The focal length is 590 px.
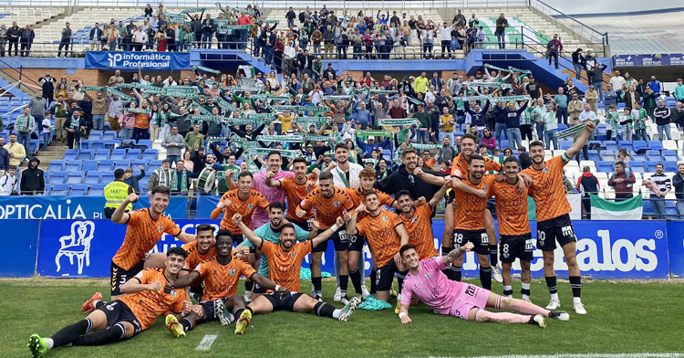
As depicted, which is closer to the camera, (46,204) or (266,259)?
(266,259)

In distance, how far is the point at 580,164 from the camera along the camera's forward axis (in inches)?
784

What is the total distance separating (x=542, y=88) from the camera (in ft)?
107

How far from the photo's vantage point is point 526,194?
9.45m

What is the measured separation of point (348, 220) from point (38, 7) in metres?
43.1

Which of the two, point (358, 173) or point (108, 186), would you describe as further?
point (108, 186)

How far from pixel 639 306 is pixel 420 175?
4.09m

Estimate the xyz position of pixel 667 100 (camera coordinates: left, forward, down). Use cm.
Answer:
(-1483, 2705, -356)

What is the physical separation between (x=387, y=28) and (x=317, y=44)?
414 cm

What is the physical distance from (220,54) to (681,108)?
807 inches

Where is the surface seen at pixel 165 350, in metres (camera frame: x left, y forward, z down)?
(2.04, 6.85, 1.98)

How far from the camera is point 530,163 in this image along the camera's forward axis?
16.0 metres

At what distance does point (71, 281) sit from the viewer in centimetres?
1321

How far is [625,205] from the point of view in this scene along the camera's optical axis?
15297mm

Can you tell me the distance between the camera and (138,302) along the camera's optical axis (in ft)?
25.8

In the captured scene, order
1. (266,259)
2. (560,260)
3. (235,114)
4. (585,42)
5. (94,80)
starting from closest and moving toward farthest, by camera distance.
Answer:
(266,259) → (560,260) → (235,114) → (94,80) → (585,42)

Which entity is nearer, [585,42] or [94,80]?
[94,80]

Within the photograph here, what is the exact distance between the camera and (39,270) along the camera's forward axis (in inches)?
540

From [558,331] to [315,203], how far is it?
4214 mm

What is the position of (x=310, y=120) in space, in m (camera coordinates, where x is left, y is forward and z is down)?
(1.04, 19.55, -1.94)

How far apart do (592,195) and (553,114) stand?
19.7 feet

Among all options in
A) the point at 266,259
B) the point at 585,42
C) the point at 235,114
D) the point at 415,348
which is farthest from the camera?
the point at 585,42

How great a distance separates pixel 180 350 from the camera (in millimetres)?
6820
